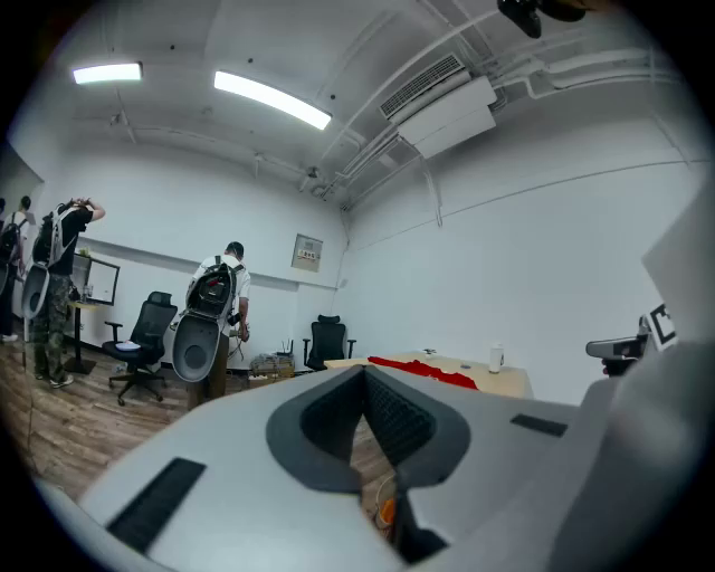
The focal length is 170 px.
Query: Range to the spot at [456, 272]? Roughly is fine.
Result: About 140 cm from the camera.
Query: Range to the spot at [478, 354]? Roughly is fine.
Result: About 112 cm from the camera.
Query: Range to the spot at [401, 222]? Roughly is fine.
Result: About 202 cm from the camera.
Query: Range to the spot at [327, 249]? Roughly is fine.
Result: About 275 cm from the camera.
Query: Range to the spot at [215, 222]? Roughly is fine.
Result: About 171 cm from the camera.
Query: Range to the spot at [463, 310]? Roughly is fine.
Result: About 130 cm from the camera.
